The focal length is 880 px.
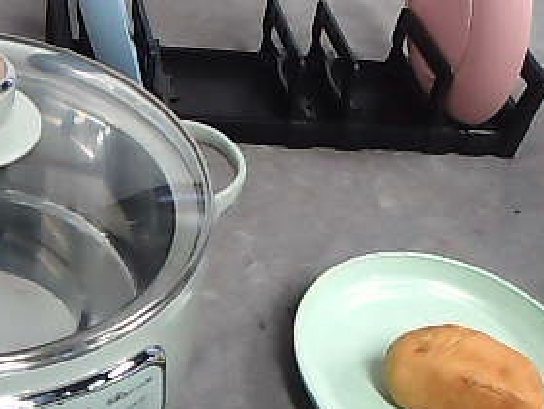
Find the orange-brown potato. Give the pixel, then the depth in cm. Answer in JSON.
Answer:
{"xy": [465, 382], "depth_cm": 51.1}

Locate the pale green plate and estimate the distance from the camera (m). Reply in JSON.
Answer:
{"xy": [351, 311], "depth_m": 0.598}

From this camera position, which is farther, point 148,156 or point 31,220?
point 31,220

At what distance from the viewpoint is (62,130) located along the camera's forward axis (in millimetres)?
504

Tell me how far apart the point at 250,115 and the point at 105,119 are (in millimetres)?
267

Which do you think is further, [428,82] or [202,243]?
[428,82]

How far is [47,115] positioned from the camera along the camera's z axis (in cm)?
50.1

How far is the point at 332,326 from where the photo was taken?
1.906 feet

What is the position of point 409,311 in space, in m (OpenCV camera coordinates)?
(0.095, 0.074, 0.614)

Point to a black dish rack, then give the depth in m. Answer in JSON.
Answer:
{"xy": [351, 111], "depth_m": 0.759}

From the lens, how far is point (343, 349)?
573 millimetres

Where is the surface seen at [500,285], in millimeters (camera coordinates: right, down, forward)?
(160, 58, 627)

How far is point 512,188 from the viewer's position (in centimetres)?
76.7

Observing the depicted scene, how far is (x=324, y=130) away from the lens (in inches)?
29.18

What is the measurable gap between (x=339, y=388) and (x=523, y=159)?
0.354m

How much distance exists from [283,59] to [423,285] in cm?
24.8

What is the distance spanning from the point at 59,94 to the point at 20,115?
0.108 metres

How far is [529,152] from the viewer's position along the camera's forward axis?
0.820 meters

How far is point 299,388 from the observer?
0.543 meters

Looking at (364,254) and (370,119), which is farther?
(370,119)

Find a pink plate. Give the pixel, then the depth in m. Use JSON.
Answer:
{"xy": [471, 16], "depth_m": 0.690}
